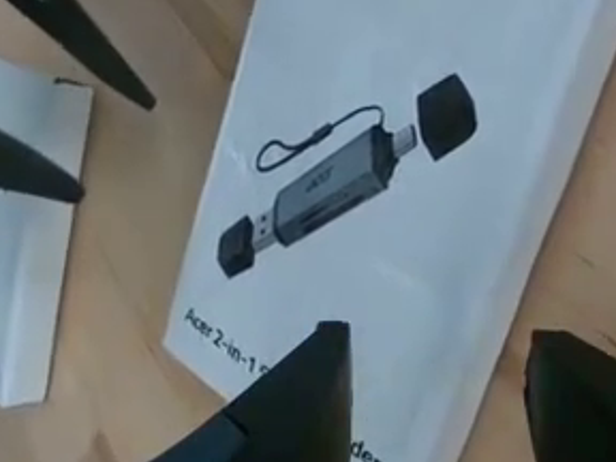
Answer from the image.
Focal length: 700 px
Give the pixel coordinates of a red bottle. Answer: I don't see the red bottle anywhere in the frame.
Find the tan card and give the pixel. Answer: I don't see the tan card anywhere in the frame.
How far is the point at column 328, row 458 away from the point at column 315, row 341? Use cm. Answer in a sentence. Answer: I get 2.0 cm.
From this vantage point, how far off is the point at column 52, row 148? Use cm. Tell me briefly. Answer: Approximately 23.7 cm.
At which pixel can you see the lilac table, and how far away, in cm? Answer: I can't answer that: there isn't a lilac table in the photo.
